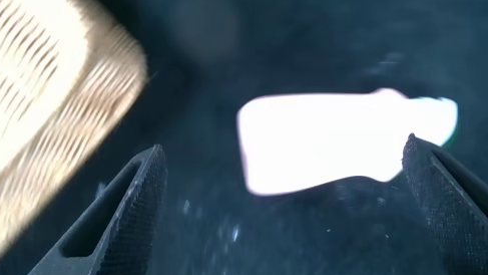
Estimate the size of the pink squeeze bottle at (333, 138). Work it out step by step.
True size ≈ 12.3 cm
Edges: (240, 148), (455, 127)
Size in pixels = √((455 − 240)² + (148 − 127)²) = 216 px
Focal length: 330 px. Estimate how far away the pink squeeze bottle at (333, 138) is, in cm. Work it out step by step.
Depth = focal length × true size / size in pixels = 330 × 12.3 / 216 = 18.8 cm
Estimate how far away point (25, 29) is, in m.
0.200
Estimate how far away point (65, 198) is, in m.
0.212
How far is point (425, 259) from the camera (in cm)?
20.5
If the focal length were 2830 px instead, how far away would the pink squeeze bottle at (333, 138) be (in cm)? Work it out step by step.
Depth = focal length × true size / size in pixels = 2830 × 12.3 / 216 = 161.2 cm
